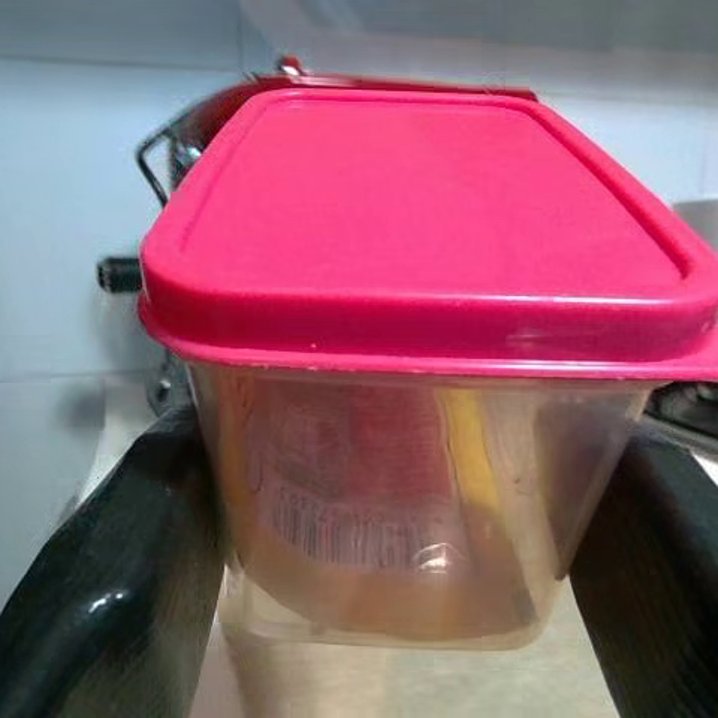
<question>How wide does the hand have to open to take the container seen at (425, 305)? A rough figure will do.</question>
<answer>7 cm.</answer>
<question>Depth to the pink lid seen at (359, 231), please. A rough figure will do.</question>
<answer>7 cm.</answer>
